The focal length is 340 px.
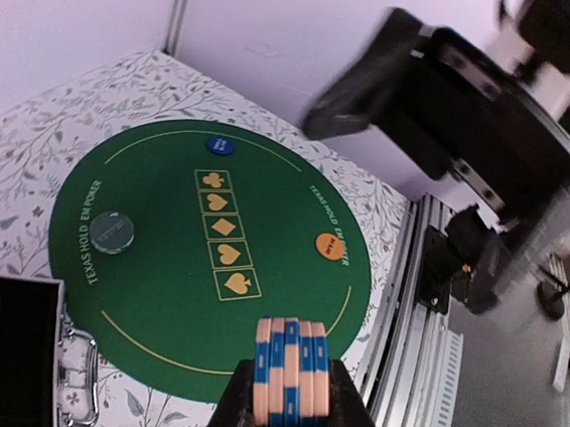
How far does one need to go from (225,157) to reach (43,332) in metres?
0.40

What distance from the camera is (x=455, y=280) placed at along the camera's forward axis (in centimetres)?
59.1

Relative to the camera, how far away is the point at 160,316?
368 mm

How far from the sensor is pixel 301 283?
0.47m

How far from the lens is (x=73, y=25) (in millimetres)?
478

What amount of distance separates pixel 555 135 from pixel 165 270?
408mm

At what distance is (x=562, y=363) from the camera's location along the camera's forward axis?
0.54m

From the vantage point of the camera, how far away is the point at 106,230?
0.40 meters

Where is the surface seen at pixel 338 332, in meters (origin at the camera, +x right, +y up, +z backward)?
(0.072, -0.161, -0.440)

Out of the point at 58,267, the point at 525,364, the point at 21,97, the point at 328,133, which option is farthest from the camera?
the point at 525,364

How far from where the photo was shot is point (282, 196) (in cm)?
56.4

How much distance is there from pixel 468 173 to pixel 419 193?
627 millimetres

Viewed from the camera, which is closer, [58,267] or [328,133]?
[328,133]

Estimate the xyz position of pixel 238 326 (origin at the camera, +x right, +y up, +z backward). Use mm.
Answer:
(-56, -137, -397)

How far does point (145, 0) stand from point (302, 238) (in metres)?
0.60

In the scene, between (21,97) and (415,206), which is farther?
(415,206)

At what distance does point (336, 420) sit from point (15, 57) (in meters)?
0.64

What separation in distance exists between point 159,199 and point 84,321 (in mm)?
206

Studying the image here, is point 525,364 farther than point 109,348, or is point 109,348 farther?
point 525,364

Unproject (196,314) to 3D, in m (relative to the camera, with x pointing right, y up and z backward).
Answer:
(-0.104, -0.120, -0.387)

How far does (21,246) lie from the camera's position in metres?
0.34

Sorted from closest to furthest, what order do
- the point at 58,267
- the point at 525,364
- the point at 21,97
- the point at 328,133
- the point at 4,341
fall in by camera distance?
the point at 328,133 → the point at 4,341 → the point at 58,267 → the point at 21,97 → the point at 525,364

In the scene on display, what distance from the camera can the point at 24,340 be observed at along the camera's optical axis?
27.4 cm
